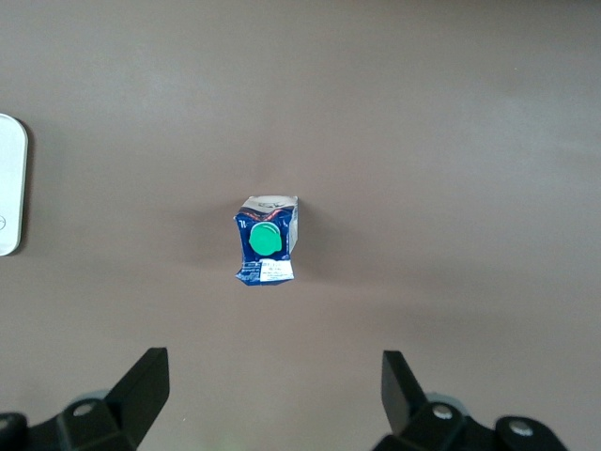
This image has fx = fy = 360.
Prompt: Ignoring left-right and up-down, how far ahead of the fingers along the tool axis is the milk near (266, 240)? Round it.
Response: 20 cm.

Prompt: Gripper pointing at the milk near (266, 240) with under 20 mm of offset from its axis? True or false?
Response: False.

